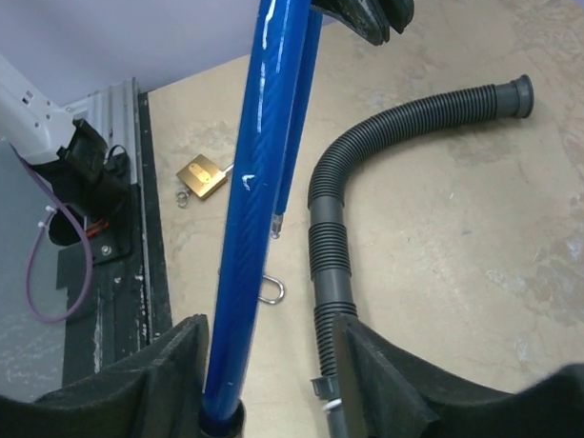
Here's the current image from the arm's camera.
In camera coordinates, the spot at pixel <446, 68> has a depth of 63.9 centimetres.
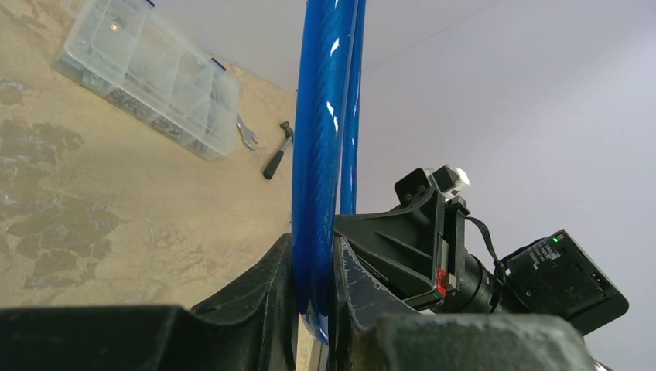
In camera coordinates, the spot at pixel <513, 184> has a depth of 65.4 centimetres.
